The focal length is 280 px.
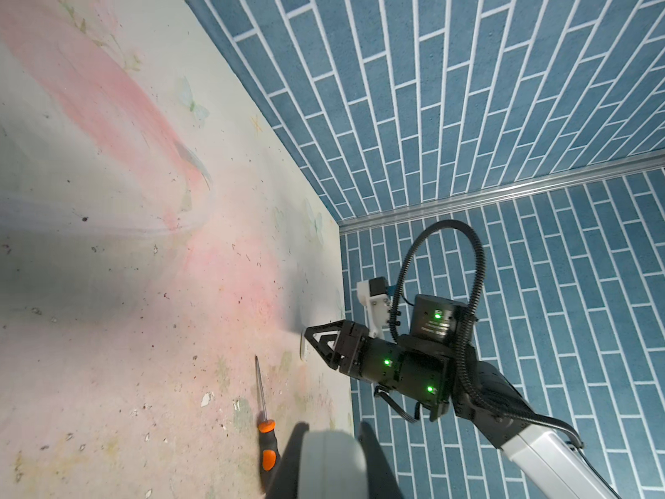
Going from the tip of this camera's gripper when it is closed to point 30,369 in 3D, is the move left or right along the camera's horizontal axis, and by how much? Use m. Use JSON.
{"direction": "left", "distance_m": 0.162}

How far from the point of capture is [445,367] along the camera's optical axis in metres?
0.303

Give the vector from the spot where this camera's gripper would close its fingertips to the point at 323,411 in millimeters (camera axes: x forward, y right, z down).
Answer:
(422, -16, 232)

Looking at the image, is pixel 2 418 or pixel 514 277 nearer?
pixel 2 418

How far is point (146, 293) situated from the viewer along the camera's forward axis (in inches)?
8.62

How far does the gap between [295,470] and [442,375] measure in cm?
28.3

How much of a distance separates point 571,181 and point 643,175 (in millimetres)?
148

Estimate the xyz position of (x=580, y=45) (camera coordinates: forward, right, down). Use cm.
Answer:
(44.9, 37.2, -28.4)

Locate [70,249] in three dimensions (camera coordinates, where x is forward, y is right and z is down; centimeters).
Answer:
(17.6, -16.6, 0.0)

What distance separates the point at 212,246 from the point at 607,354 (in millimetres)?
850

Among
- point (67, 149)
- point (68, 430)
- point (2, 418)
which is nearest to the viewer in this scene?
point (2, 418)

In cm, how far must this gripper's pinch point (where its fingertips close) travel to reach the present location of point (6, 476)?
17.0

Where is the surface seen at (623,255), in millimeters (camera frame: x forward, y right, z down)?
(670, 692, 16)

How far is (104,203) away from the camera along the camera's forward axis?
20.2 centimetres

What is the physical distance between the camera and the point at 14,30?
0.576 feet

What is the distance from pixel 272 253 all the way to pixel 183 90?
0.705 feet

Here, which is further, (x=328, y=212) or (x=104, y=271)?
(x=328, y=212)

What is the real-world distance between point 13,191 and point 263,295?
25.7 centimetres

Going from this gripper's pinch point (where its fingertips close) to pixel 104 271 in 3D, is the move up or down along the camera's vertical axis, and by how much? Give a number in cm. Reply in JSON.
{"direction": "up", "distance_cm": 4.4}

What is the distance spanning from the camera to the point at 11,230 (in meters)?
0.152

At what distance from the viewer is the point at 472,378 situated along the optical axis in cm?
29.8

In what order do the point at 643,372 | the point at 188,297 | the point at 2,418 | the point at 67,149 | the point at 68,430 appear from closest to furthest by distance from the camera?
the point at 2,418, the point at 68,430, the point at 67,149, the point at 188,297, the point at 643,372

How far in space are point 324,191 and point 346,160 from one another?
0.130 metres

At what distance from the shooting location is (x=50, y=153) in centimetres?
17.8

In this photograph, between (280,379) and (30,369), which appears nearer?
(30,369)

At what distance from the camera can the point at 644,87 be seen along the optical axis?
1.724 feet

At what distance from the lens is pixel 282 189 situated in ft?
1.660
